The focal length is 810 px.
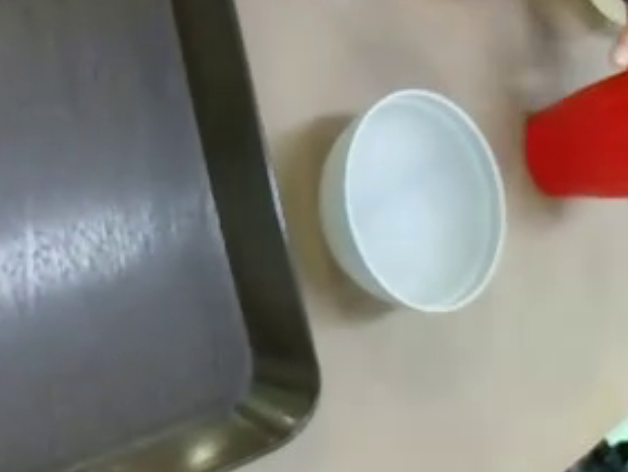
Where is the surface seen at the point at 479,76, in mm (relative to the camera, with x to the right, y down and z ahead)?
(116, -111, 548)

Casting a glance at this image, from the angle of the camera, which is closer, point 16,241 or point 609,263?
point 16,241

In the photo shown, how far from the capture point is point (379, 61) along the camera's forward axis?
0.485m

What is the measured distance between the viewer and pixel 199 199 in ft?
1.285

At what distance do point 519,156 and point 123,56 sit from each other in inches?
12.08

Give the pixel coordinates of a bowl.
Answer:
(413, 199)

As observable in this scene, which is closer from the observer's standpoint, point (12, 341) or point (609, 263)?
point (12, 341)

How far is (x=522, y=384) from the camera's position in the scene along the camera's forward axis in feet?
1.769

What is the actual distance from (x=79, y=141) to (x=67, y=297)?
0.069 metres

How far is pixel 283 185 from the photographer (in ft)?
1.396

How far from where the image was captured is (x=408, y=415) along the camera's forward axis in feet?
1.527

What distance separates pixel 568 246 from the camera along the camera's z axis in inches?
23.03

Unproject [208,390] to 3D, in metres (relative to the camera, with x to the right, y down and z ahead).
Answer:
(-0.052, 0.075, 0.385)

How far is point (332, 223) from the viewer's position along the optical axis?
420 mm

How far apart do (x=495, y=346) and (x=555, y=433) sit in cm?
9.5

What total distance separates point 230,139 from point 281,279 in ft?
0.234

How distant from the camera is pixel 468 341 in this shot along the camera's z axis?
50.8cm
